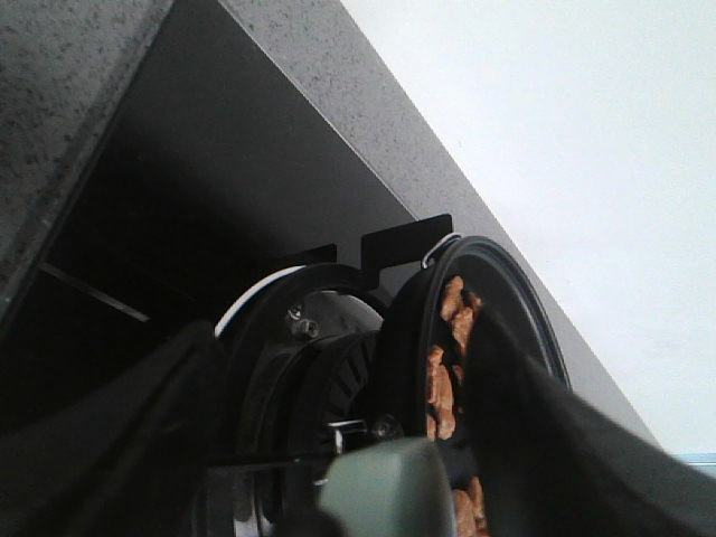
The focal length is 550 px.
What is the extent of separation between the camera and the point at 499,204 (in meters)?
0.502

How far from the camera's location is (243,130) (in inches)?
10.11

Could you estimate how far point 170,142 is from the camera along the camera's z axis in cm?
21.9

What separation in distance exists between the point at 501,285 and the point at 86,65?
19.6 centimetres

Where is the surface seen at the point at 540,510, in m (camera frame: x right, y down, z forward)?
(0.028, 0.041, 0.085)

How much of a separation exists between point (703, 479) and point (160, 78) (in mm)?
218

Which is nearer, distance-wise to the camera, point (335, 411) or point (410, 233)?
point (335, 411)

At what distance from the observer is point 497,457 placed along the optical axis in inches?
3.98

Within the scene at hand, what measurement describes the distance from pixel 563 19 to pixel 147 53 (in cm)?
24.9

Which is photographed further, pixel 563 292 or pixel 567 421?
pixel 563 292

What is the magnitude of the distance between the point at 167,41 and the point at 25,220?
102mm

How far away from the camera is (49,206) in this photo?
174 mm

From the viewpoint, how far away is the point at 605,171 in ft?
1.460

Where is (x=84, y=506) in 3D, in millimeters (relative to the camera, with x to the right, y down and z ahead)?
(-32, 30, 64)

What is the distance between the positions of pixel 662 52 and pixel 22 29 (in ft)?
1.141

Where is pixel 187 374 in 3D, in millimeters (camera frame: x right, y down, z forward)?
(-29, 22, 94)

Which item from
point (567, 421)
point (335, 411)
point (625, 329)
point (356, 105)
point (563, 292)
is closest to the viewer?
point (567, 421)

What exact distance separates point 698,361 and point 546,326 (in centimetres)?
56.8

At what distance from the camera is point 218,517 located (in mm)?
172

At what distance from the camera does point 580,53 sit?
357 millimetres

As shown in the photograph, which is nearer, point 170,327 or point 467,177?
point 170,327

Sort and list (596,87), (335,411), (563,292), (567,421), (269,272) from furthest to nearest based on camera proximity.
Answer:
(563,292), (596,87), (269,272), (335,411), (567,421)

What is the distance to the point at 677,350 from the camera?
27.52 inches
